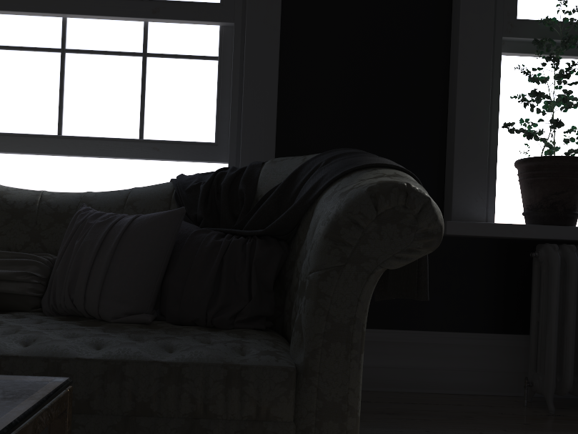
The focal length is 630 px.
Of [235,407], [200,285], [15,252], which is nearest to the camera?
[235,407]

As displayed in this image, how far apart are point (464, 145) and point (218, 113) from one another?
1.29 meters

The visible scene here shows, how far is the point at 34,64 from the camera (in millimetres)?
3323

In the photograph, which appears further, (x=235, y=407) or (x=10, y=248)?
(x=10, y=248)

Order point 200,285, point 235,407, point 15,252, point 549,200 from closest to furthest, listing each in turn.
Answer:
point 235,407 → point 200,285 → point 15,252 → point 549,200

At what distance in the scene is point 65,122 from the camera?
3.32 metres

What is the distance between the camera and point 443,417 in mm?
2886

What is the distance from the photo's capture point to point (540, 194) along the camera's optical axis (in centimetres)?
325

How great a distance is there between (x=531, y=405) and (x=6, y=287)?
8.42 feet

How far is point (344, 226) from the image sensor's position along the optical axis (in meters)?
1.75

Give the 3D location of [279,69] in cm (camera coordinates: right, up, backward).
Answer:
(-5, 79, -345)

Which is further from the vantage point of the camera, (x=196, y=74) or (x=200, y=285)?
(x=196, y=74)

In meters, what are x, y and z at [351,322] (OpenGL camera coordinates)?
(0.17, -0.29, -1.73)

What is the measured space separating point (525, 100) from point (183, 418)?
7.93ft

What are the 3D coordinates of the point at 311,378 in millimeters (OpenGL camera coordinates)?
(61, -444, -1727)

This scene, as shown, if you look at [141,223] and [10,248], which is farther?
[10,248]

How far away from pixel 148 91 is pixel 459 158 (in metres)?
1.67

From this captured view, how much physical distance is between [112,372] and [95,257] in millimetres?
702

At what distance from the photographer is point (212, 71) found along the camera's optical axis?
11.1 ft

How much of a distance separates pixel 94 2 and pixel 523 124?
7.70 ft

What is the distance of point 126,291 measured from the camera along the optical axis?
2230 millimetres

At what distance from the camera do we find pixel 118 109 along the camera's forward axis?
3.34 m

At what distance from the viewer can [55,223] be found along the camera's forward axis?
266cm
